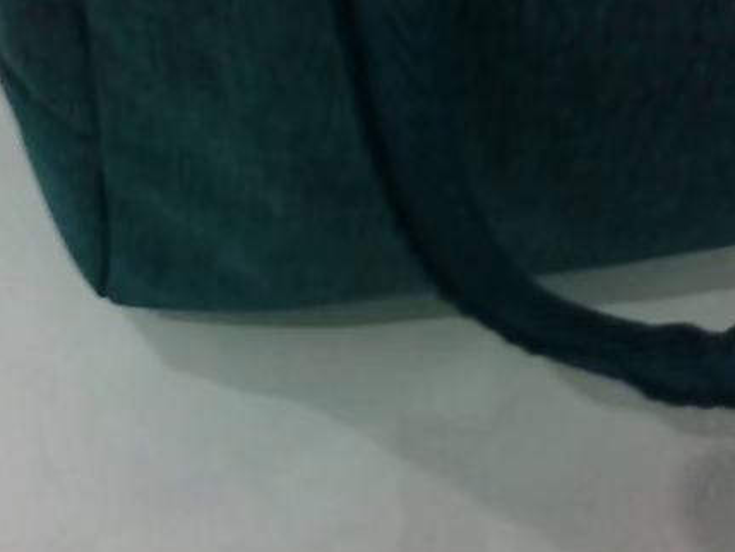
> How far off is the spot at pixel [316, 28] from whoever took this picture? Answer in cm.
~14.0cm.
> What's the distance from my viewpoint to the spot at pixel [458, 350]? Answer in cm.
~25.1cm.
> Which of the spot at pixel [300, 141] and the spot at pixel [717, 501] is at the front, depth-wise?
The spot at pixel [300, 141].
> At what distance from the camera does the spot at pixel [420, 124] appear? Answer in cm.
~12.8cm.
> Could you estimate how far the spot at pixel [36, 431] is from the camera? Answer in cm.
~24.7cm.
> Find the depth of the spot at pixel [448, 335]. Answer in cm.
~25.2cm.
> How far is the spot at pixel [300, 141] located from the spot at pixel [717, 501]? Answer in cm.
~13.3cm.
